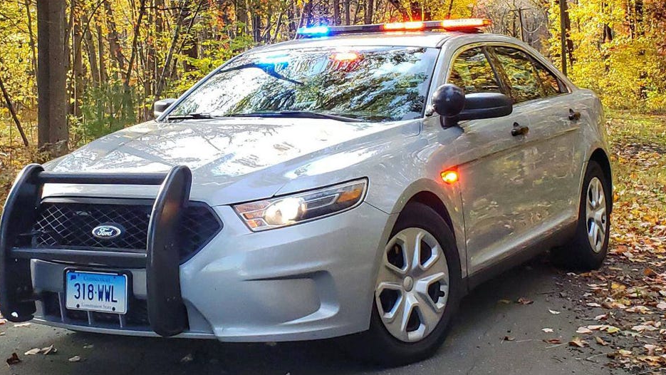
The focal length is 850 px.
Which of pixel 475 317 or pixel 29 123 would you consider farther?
pixel 29 123

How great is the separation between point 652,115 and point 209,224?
910 inches

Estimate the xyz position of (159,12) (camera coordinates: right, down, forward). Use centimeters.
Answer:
(-427, -431, 2094)

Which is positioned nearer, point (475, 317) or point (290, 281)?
point (290, 281)

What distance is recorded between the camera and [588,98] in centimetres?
671

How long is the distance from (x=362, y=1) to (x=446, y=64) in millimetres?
15479

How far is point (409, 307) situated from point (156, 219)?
4.53ft

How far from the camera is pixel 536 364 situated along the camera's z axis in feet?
14.2

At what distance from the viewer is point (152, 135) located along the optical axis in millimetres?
4661

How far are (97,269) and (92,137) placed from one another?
846 cm

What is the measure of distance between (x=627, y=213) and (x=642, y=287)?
3.67m

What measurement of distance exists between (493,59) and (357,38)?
3.04 feet

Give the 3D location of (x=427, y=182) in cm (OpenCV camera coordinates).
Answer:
(48, -3, 433)

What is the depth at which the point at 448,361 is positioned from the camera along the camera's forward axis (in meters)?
4.34

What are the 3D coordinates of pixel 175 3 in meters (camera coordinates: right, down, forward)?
(-3.15, -3.67, 16.99)

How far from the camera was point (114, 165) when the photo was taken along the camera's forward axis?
4.04 m

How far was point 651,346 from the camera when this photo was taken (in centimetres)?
463

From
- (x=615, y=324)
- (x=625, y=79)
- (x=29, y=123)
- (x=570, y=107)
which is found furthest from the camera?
(x=625, y=79)

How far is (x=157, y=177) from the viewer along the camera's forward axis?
374 centimetres

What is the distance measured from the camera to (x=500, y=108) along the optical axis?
476 cm

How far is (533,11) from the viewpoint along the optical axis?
6420cm

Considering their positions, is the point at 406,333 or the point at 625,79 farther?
the point at 625,79

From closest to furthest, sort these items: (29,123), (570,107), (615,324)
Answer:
1. (615,324)
2. (570,107)
3. (29,123)
